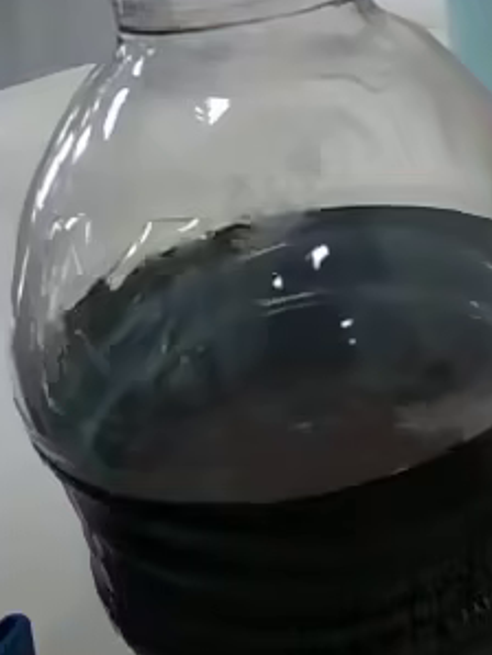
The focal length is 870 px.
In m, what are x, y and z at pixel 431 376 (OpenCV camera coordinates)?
(0.017, 0.005, 0.078)

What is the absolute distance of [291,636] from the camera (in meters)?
0.087

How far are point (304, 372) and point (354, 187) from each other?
0.018 metres

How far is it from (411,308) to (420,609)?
0.104 ft

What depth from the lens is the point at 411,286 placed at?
7.9 centimetres

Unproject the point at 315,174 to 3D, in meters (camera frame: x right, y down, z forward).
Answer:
(0.006, -0.014, 0.079)

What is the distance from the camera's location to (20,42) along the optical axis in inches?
60.90

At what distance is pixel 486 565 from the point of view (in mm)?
87

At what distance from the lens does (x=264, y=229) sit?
79 mm

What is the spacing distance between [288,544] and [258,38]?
4.6 centimetres

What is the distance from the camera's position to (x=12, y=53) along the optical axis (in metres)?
1.603

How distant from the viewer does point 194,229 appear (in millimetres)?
80

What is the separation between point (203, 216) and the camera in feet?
0.263

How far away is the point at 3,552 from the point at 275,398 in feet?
0.685

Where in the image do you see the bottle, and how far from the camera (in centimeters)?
(304, 405), 7.8 centimeters
